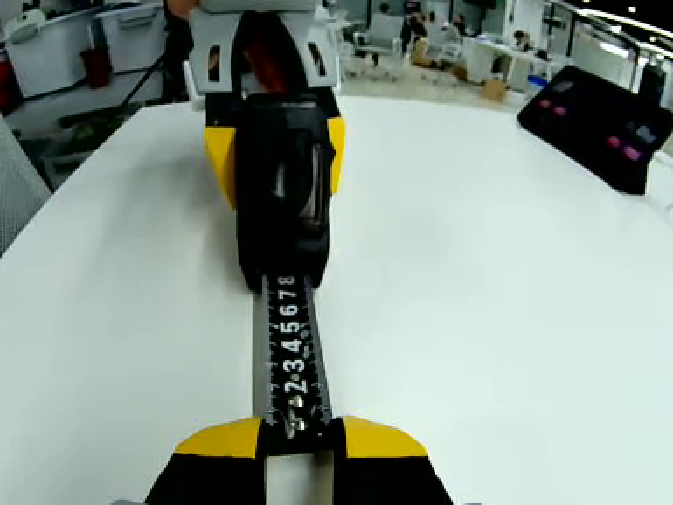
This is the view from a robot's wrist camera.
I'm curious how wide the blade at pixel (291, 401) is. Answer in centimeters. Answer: 2.4 cm.
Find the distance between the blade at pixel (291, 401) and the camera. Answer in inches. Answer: 4.5 in.
